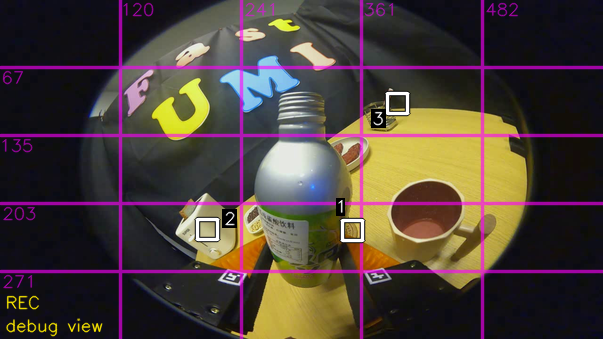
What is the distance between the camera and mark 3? Approximately 720 mm.
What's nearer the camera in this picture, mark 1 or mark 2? Mark 1.
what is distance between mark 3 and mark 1 Approximately 909 mm.
